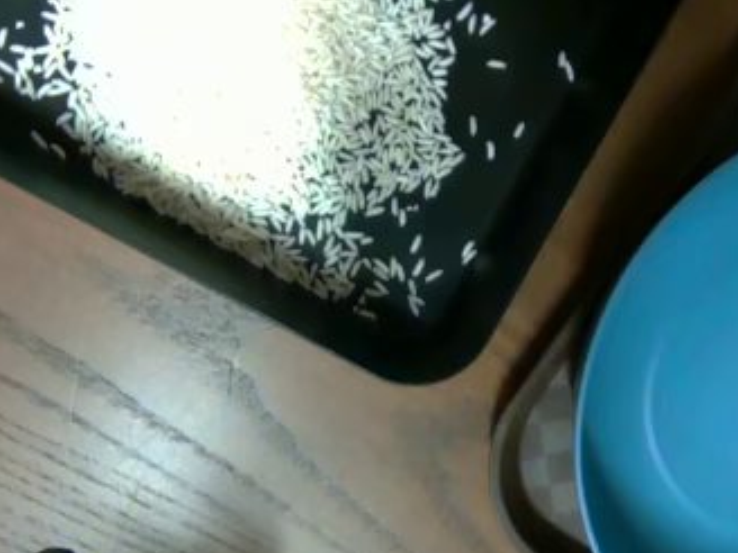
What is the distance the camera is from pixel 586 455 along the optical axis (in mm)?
235

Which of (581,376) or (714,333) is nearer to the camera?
(581,376)

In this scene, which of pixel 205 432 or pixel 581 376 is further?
pixel 205 432

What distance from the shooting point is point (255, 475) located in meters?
0.264

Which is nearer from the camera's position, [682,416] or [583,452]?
[583,452]

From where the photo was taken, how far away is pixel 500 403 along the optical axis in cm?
26.5

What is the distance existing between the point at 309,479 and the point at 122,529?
69 millimetres

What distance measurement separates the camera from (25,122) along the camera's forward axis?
25.1 centimetres

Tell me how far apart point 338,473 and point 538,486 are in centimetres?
7.5

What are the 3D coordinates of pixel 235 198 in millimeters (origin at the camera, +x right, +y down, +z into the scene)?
(-45, -26, 254)

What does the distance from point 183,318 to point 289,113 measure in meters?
0.079

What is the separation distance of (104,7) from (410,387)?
0.532 feet

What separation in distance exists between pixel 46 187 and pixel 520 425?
0.591 feet

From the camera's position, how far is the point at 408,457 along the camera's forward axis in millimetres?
266

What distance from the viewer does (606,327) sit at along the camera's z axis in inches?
9.37

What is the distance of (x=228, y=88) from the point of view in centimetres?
25.2

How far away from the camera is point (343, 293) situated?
0.258 meters

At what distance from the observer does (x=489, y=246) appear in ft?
0.840

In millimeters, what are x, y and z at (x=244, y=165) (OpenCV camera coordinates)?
(-41, -37, 254)

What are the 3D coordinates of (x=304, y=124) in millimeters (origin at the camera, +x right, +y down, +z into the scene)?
(-21, -51, 254)

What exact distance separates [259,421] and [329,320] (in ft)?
0.149
